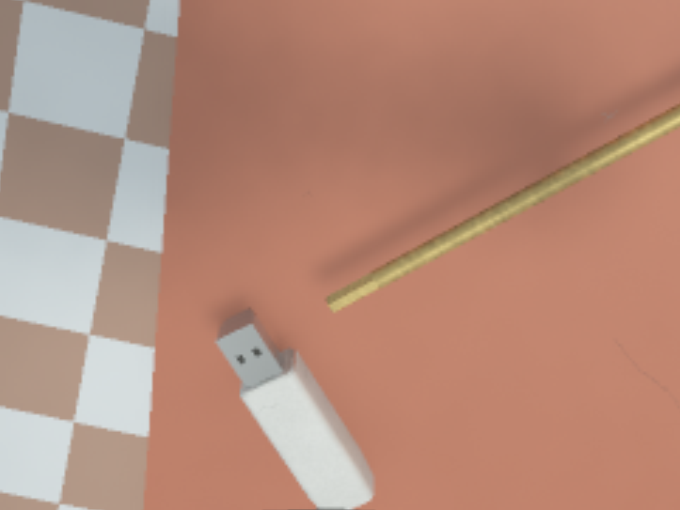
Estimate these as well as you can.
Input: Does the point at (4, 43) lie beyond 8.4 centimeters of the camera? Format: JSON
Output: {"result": true}
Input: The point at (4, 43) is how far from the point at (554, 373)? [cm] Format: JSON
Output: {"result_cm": 12.2}
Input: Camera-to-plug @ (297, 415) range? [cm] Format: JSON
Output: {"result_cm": 21.9}
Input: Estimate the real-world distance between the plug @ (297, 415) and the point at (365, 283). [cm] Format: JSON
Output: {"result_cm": 3.2}
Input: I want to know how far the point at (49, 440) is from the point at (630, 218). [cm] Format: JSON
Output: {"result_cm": 12.6}
